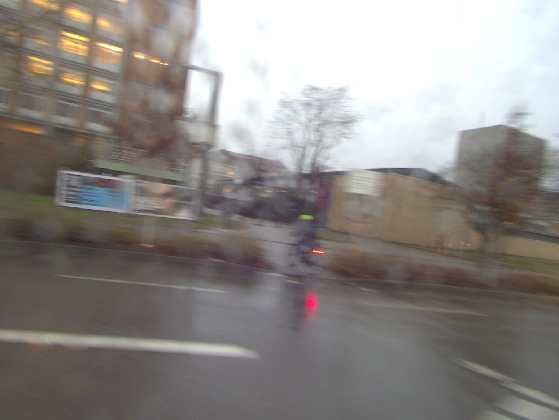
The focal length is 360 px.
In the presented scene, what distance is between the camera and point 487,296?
1188 centimetres

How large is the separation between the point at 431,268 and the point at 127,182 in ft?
49.2

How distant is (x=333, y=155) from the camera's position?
45.9m

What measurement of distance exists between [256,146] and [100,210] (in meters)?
34.6

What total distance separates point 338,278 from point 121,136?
7444 millimetres

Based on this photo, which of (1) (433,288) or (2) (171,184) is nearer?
(1) (433,288)

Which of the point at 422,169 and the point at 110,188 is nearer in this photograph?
the point at 110,188

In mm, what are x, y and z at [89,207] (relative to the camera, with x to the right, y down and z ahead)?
(-9759, -120, 18185)

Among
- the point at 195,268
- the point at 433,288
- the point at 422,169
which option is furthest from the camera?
the point at 422,169

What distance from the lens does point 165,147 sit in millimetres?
9948

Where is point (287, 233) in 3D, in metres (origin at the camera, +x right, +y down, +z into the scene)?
(0.53, 1.53, 23.72)

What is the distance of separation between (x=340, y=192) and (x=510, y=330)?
102 feet

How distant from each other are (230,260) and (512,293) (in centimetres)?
973

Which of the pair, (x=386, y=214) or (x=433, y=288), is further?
(x=386, y=214)

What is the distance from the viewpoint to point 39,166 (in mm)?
29516

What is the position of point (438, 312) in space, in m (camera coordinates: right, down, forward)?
(3.48, 2.16, 7.76)

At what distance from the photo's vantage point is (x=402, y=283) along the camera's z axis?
11.2m

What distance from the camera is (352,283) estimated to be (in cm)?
1091

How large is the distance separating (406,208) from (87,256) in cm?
2821

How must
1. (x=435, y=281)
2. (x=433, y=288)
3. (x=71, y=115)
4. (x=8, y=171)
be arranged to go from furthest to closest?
(x=71, y=115)
(x=8, y=171)
(x=435, y=281)
(x=433, y=288)

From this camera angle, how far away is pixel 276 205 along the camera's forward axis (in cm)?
4476

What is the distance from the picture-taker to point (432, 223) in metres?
33.7

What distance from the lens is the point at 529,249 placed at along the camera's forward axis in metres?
41.3
